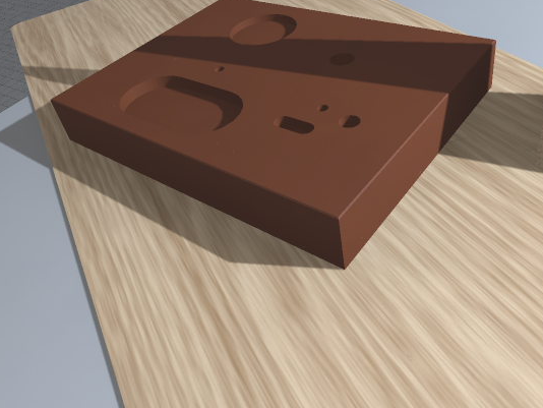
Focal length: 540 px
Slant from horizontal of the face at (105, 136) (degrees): 90
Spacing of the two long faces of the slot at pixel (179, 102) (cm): 3
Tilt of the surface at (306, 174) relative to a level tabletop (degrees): 0
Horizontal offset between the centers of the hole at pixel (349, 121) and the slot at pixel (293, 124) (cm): 2
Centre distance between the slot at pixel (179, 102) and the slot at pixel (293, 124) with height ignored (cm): 6
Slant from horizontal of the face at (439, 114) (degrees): 89
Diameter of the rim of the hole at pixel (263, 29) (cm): 3
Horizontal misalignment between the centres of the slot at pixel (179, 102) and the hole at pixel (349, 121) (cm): 8
